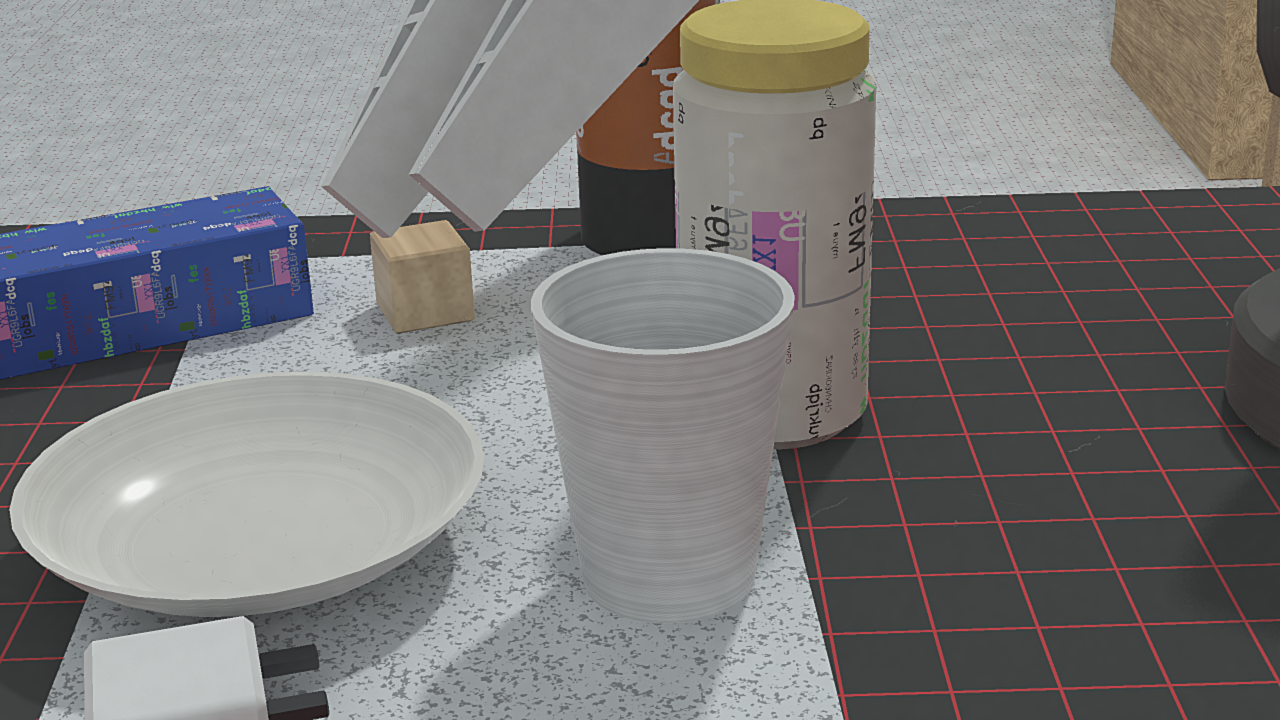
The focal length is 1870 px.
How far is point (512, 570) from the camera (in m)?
0.555
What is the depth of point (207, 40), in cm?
439.1
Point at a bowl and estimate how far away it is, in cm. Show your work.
Position in the image: (247, 492)
Edges: (12, 524), (482, 465)
Apparent span = sqrt((482 - 12)^2 + (524 - 465)^2) = 474 px
True span: about 13.6 cm
Depth = focal length * true span / apparent span = 1870 * 13.6 / 474 = 53.7 cm
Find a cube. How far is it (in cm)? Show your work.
Position in the image: (423, 277)
Edges: (415, 225), (431, 327)
Apparent span = sqrt((431 - 415)^2 + (327 - 225)^2) = 103 px
True span: about 4.0 cm
Depth = focal length * true span / apparent span = 1870 * 4.0 / 103 = 72.6 cm
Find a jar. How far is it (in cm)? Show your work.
Position in the image: (786, 182)
Edges: (676, 224), (872, 224)
Apparent span = 872 - 676 = 196 px
True span: about 6.2 cm
Depth = focal length * true span / apparent span = 1870 * 6.2 / 196 = 59.2 cm
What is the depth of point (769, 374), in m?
0.500
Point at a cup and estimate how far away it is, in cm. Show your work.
Position in the image: (665, 421)
Edges: (618, 615), (670, 248)
Apparent span = sqrt((670 - 618)^2 + (615 - 248)^2) = 371 px
True span: about 10.6 cm
Depth = focal length * true span / apparent span = 1870 * 10.6 / 371 = 53.4 cm
